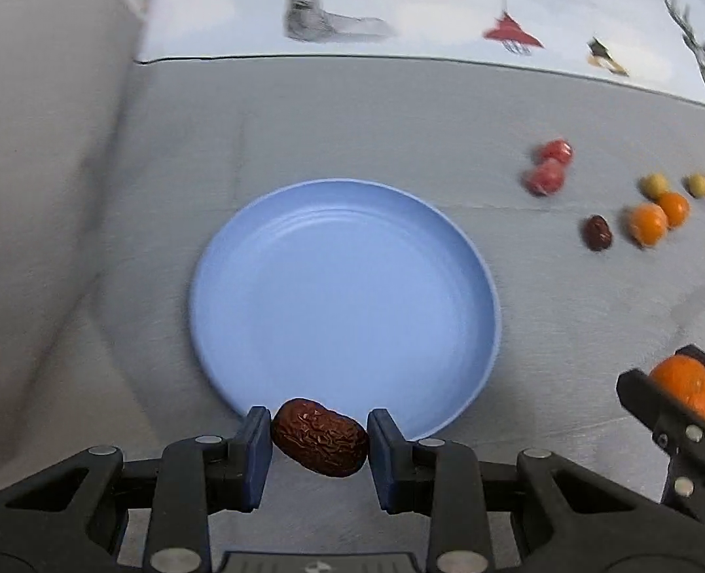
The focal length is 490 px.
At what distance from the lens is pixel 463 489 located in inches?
3.23

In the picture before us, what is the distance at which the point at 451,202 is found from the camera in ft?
1.257

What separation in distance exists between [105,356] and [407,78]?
0.377 m

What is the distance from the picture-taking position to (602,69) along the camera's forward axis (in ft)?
1.680

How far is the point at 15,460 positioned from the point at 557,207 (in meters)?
0.431

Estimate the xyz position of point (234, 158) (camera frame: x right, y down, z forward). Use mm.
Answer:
(-96, -105, 383)

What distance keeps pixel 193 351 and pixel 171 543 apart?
24.6 cm

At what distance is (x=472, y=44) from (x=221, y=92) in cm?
29.0

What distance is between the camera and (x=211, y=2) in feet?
1.579

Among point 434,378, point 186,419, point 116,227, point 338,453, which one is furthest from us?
point 116,227

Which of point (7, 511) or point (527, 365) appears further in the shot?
point (527, 365)

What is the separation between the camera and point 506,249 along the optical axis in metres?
0.365

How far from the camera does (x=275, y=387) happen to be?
289 millimetres

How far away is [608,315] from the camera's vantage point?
34.3 centimetres

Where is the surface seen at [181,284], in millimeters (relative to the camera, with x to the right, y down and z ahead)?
(-117, -2, 320)

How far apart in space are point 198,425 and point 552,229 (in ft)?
1.014

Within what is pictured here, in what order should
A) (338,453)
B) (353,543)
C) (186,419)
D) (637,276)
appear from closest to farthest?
(338,453) < (353,543) < (186,419) < (637,276)

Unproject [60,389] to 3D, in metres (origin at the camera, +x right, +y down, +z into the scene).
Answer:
(-0.166, 0.058, 0.238)

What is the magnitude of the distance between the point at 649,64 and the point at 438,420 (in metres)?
0.595

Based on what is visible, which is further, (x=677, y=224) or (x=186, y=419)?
(x=677, y=224)

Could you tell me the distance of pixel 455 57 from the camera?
48.6 centimetres

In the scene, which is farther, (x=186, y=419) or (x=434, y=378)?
(x=434, y=378)

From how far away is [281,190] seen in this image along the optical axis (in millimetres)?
338
